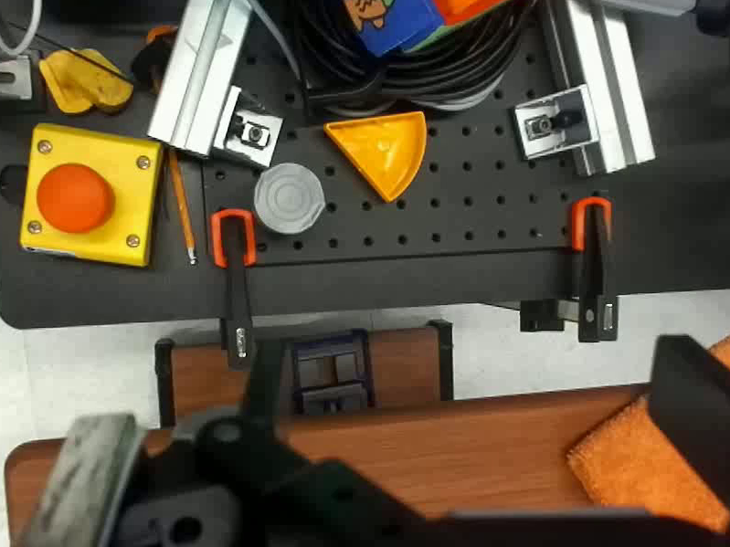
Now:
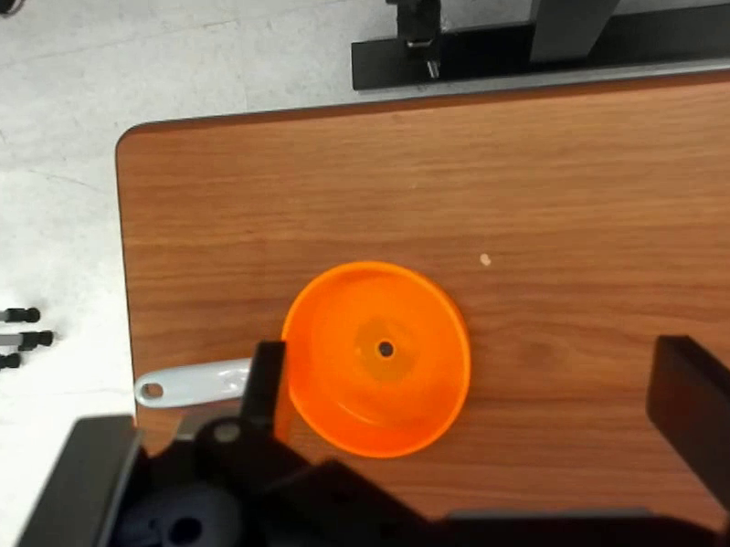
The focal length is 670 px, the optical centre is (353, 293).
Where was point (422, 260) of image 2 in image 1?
hidden
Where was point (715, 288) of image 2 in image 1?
hidden
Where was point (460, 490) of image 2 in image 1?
out of view
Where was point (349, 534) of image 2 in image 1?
on the gripper
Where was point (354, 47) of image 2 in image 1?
hidden
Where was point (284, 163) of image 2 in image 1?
hidden
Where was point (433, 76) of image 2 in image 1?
hidden
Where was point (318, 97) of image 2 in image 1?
hidden
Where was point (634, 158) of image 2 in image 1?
[389, 465]
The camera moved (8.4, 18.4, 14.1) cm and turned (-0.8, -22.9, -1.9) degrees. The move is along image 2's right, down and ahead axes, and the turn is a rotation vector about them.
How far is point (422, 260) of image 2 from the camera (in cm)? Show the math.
Match in image 1: hidden, so can't triangulate
Estimated depth ≈ 32.6 cm
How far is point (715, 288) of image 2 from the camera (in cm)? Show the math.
Match in image 1: hidden, so can't triangulate
Estimated depth ≈ 30.1 cm
